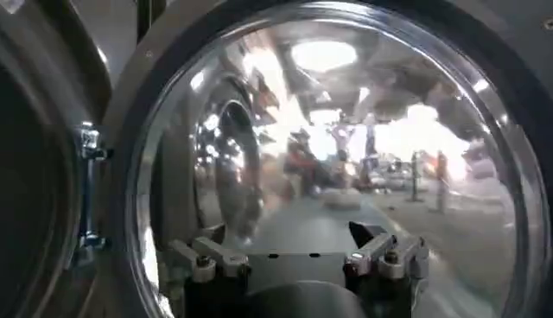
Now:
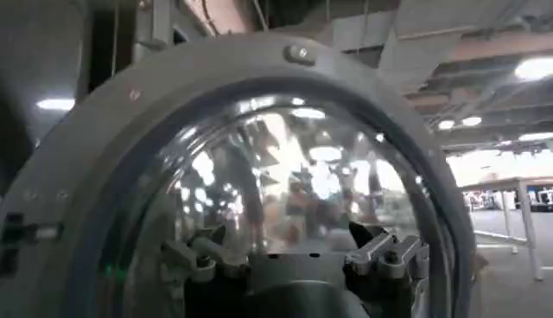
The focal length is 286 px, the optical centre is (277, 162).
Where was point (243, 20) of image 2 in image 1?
out of view
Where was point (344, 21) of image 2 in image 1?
out of view
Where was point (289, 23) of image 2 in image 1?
out of view
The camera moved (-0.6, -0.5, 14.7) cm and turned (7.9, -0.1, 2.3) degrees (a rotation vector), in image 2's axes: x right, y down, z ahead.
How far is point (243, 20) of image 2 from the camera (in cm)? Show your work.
Match in image 1: out of view, so can't triangulate
Estimated depth: about 436.3 cm
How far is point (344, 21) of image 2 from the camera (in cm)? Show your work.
Match in image 1: out of view, so can't triangulate
Estimated depth: about 535.3 cm
